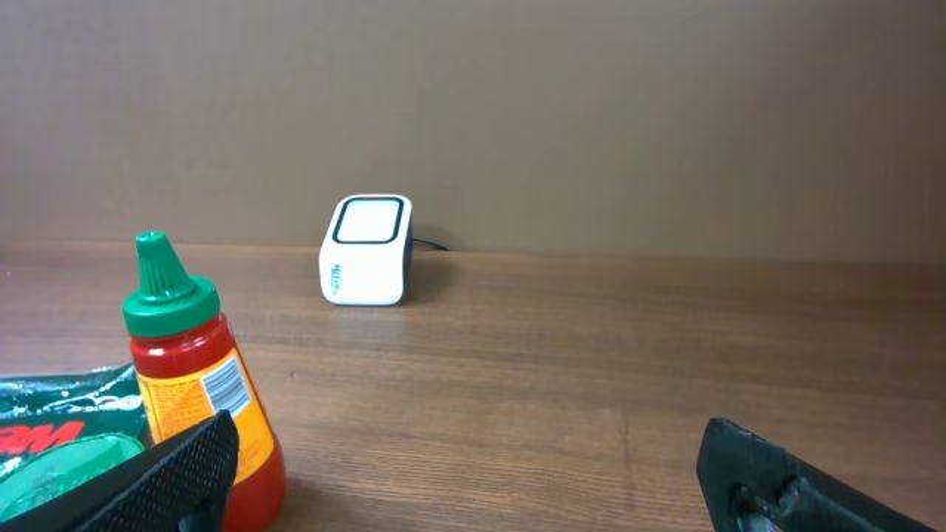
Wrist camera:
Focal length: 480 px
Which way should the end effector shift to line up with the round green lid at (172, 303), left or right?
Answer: Left
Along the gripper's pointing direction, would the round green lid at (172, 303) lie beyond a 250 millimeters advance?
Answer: No
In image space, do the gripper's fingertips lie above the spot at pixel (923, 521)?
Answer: Yes
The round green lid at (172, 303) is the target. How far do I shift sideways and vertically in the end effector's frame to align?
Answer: 137 millimeters left, then 37 millimeters down
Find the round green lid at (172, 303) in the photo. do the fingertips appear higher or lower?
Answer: Lower
